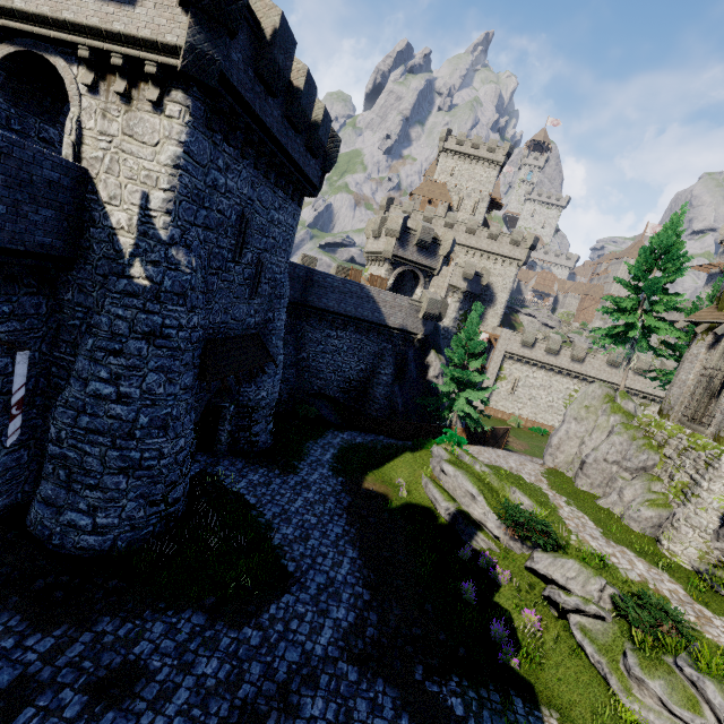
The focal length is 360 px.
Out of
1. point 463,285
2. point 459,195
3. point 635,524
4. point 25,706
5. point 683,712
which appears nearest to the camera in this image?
point 25,706

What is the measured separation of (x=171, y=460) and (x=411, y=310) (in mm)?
21440

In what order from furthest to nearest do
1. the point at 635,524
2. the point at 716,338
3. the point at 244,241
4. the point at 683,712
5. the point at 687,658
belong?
the point at 716,338, the point at 635,524, the point at 244,241, the point at 687,658, the point at 683,712

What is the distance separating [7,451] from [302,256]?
22286 mm

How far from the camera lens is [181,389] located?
38.8 ft

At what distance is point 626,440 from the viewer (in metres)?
20.5

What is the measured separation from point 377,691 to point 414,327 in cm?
2374

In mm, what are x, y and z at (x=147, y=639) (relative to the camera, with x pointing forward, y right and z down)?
(9141, -5413, 7013)

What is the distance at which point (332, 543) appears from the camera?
562 inches

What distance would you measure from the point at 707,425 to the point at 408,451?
49.7 feet

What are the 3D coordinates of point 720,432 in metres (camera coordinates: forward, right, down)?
(16.83, 16.64, 3.29)

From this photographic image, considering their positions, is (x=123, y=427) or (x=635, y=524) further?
(x=635, y=524)

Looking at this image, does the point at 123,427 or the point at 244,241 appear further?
the point at 244,241

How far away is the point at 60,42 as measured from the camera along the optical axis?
384 inches

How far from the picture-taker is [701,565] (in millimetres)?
14844

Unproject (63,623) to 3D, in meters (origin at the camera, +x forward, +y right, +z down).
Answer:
(8.96, -7.38, 6.48)

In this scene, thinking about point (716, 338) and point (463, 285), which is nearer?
point (716, 338)

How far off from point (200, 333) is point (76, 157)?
5.89 metres

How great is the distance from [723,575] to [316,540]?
16179 mm

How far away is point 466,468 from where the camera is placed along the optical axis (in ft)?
62.3

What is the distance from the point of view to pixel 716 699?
8859 millimetres

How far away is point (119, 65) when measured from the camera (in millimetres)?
9523

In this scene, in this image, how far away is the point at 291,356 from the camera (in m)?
26.4
